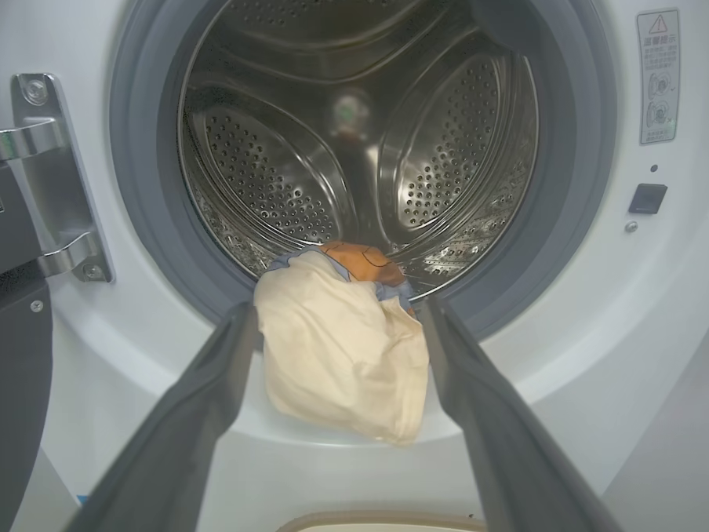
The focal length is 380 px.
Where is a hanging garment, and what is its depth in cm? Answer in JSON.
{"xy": [343, 359], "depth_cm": 31.0}
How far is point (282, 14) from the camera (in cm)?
51.0
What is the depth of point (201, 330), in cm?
31.3
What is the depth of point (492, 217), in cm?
59.6
